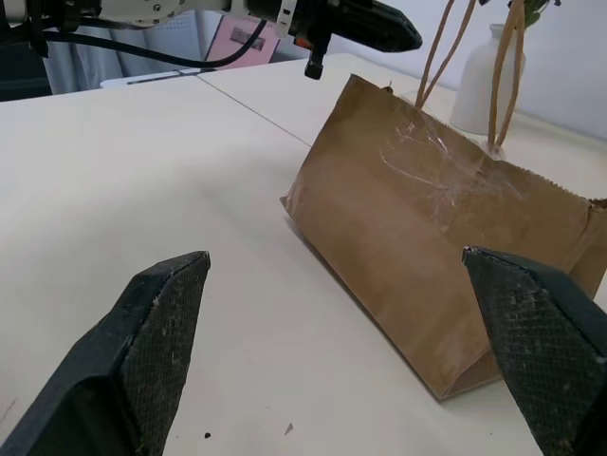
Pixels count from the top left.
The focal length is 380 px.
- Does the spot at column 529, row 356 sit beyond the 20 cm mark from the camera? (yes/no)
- no
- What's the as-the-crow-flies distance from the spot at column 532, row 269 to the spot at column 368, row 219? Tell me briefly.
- Around 19.2 cm, point to point.
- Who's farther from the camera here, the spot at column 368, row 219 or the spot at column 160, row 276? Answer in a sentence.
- The spot at column 368, row 219 lies farther out.
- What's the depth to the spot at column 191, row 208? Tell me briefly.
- Roughly 35.7 cm from the viewpoint.
